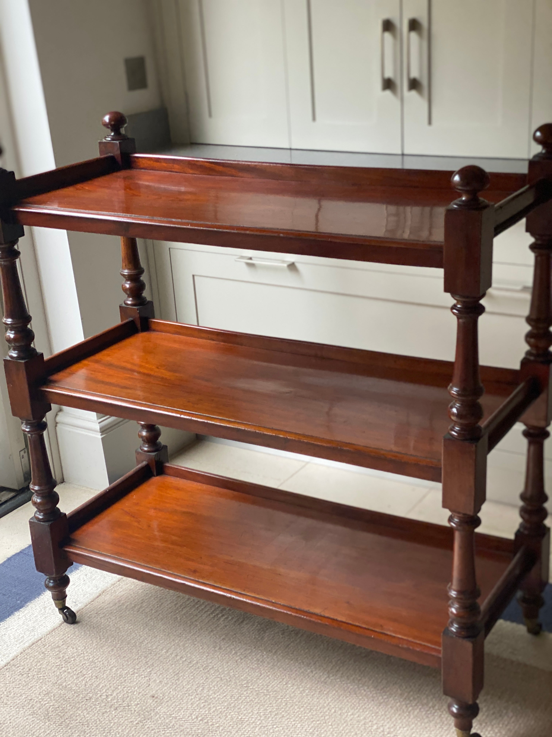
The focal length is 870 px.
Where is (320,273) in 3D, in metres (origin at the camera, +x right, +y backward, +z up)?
(0.14, -2.71, 0.30)

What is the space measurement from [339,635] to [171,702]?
18.5 inches

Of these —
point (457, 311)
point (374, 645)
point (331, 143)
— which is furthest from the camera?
point (331, 143)

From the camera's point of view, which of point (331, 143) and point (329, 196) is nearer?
point (329, 196)

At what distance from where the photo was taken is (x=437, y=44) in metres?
2.41

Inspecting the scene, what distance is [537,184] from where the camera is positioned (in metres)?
1.68

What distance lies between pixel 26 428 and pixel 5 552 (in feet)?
2.39

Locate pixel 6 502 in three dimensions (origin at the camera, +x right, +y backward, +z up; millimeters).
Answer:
(-905, -2924, -450)

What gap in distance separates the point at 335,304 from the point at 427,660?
1.26m

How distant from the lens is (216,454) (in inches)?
124

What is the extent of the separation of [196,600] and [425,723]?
74cm

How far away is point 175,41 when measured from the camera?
9.41 ft

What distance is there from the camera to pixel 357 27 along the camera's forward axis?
2.51 m

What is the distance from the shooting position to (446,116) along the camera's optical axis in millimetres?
2461

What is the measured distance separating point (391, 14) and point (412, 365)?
3.58ft

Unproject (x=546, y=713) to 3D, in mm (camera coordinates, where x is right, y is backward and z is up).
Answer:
(599, -1927, -764)

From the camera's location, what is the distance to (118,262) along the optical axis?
2842mm

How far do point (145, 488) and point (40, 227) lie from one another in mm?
775

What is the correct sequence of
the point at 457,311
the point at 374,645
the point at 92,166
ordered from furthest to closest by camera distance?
1. the point at 92,166
2. the point at 374,645
3. the point at 457,311

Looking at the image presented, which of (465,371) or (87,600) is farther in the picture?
(87,600)

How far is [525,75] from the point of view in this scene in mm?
2307

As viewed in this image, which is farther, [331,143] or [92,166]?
[331,143]

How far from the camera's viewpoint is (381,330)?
8.80ft
